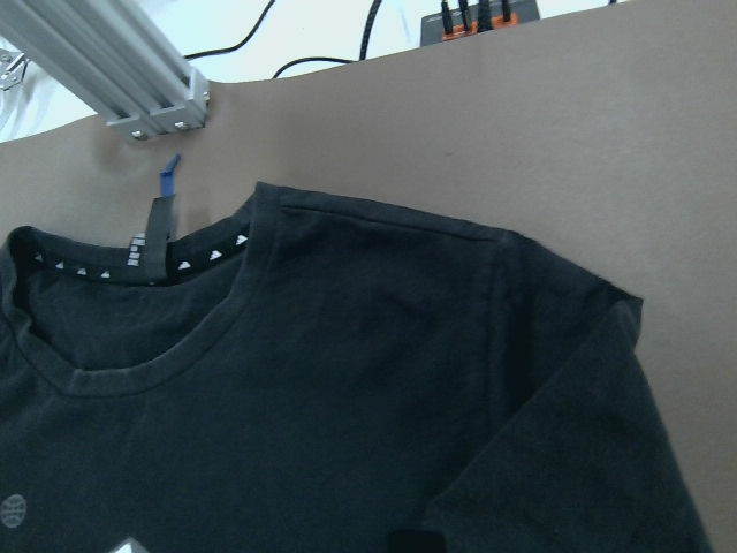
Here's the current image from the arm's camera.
the spot at pixel (583,85) depth = 12 inches
sensor-to-spot at pixel (365,194) distance = 12 inches
spatial distance the spot at pixel (583,85) to the spot at pixel (150,103) = 10 inches
line length the spot at pixel (297,308) to the spot at pixel (403,137) = 5 inches
camera range to the spot at pixel (422,341) = 10 inches
the spot at pixel (294,360) depth value = 11 inches
the spot at pixel (297,308) camera distance = 11 inches
